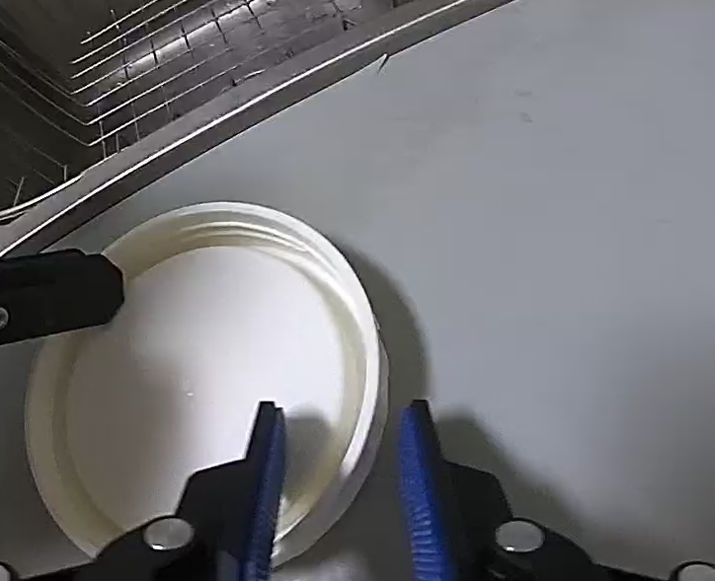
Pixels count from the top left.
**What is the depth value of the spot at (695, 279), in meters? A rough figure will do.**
0.13 meters

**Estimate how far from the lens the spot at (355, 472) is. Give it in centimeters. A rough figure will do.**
12 centimeters

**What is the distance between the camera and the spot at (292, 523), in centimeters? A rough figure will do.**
12 centimeters

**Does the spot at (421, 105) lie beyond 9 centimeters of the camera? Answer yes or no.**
yes

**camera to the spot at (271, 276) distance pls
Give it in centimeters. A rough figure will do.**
15 centimeters

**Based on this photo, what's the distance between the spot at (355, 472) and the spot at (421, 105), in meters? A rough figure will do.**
0.11 meters

